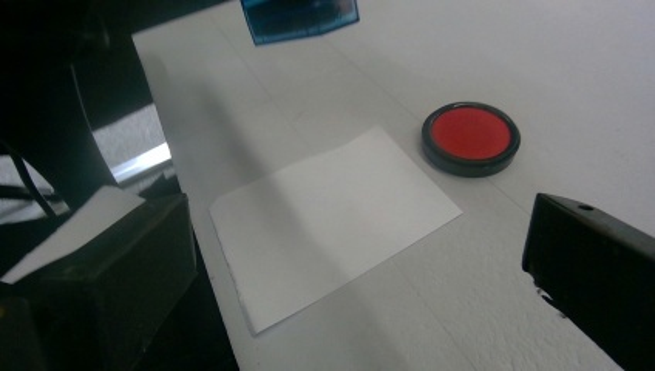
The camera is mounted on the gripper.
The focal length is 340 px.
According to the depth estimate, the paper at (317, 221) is 9.2 inches from the camera.
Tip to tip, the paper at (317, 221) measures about 5.9 inches.
